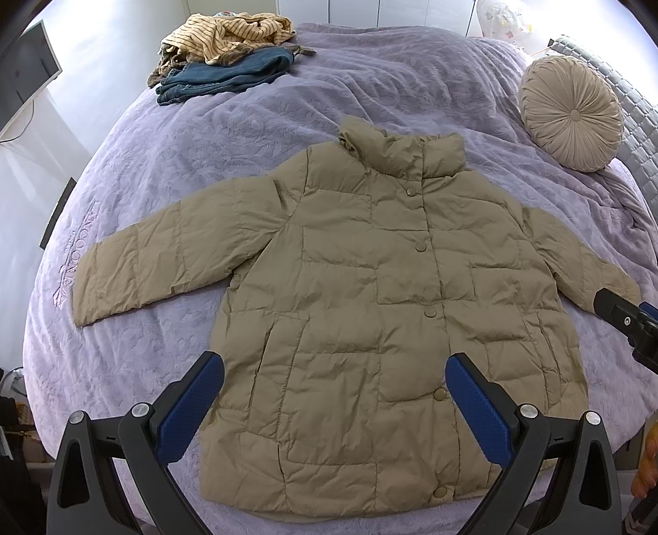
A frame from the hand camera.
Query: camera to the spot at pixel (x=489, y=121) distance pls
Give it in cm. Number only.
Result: 56.4
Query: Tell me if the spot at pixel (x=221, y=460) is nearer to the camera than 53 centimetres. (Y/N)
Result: Y.
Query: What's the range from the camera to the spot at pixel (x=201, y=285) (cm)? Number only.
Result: 35.2
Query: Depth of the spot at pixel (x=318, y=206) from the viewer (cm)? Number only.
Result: 40.5
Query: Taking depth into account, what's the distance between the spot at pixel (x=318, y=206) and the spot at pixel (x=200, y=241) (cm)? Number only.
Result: 18.9
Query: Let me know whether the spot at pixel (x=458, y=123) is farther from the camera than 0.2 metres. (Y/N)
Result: Y.
